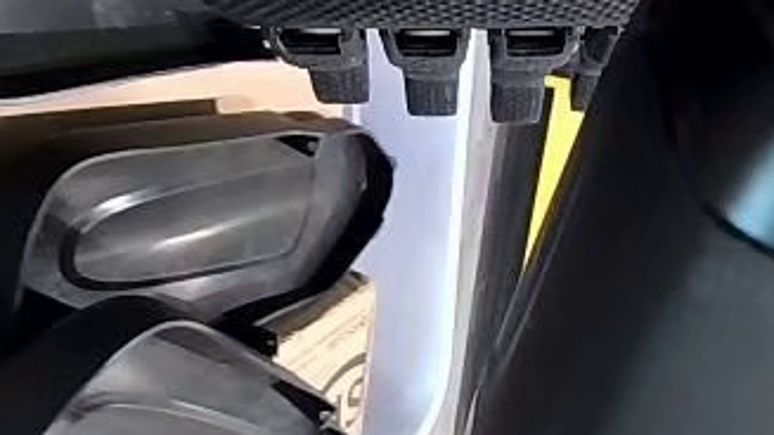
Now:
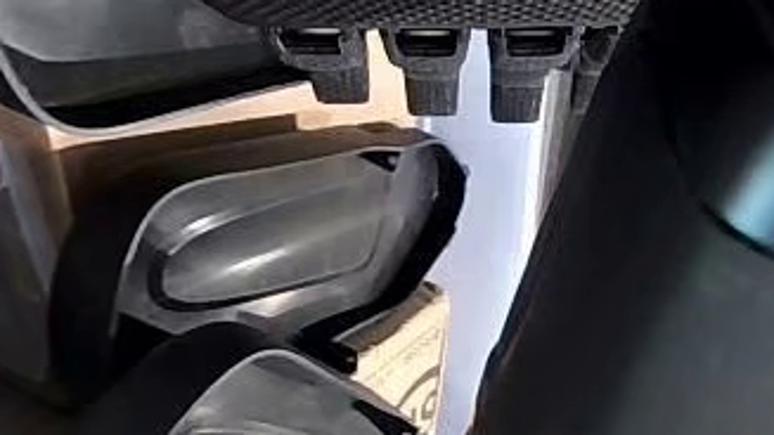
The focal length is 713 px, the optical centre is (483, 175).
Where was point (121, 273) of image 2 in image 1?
[26, 245]
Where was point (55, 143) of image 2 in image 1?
out of view
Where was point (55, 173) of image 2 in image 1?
out of view
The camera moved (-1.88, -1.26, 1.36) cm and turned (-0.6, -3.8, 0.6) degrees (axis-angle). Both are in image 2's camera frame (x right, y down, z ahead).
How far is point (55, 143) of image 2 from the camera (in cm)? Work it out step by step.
In image 1: out of view, so can't triangulate
Depth ≈ 29.9 cm
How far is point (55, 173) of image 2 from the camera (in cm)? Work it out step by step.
In image 1: out of view, so can't triangulate
Depth ≈ 30.5 cm
